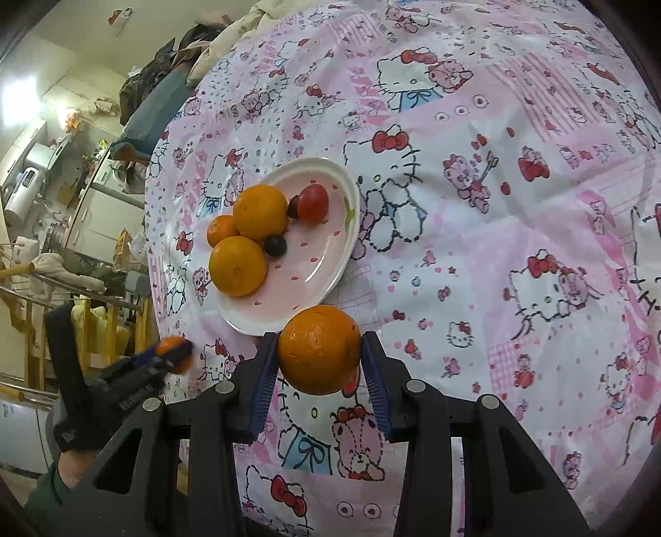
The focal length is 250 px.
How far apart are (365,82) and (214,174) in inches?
11.26

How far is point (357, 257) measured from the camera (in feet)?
0.684

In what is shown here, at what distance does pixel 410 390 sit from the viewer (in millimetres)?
73

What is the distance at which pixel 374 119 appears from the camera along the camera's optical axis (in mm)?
238

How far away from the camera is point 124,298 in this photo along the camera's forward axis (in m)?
1.746

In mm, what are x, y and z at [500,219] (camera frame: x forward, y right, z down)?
(153, 136, -42)

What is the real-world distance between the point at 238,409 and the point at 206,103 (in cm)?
64.5

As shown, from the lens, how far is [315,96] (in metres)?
0.294

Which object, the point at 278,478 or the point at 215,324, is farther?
the point at 215,324

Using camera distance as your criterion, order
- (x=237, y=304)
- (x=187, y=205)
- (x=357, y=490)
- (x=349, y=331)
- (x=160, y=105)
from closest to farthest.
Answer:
(x=349, y=331) → (x=357, y=490) → (x=237, y=304) → (x=187, y=205) → (x=160, y=105)

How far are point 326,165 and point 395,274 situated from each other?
13.6 cm

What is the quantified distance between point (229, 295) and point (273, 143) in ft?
0.690

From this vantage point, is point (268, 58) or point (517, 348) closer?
point (517, 348)

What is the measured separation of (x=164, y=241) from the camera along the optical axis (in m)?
0.409

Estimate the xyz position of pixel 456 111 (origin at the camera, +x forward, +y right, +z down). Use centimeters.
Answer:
(17.6, 12.7, -15.2)

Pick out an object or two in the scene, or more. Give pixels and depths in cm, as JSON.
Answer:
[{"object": "bigger orange", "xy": [319, 349], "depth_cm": 10.2}]

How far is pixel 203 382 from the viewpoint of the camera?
0.271 meters

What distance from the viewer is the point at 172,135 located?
0.443 metres
